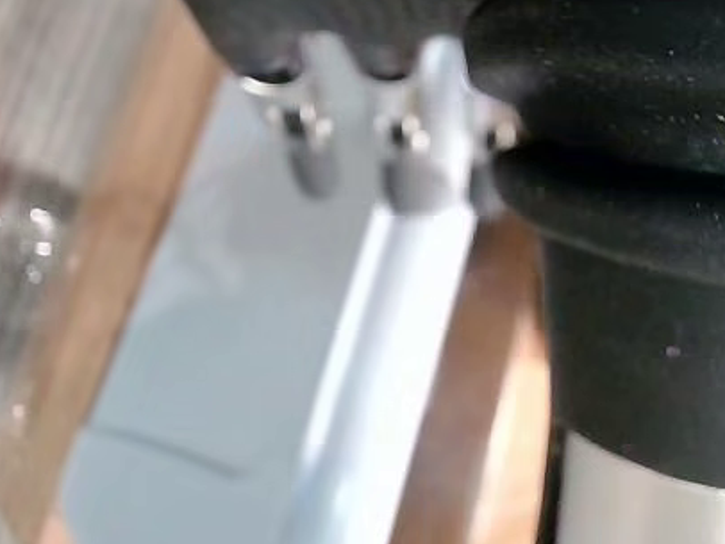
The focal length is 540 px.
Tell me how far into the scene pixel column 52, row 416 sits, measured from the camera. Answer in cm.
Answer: 44.9 centimeters
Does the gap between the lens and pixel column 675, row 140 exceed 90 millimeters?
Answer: No
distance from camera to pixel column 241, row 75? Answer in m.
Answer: 0.124 meters
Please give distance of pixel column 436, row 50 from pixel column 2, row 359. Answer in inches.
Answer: 20.2 inches
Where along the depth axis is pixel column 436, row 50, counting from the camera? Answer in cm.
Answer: 13.0 centimeters
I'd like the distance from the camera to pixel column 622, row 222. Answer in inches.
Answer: 2.3 inches
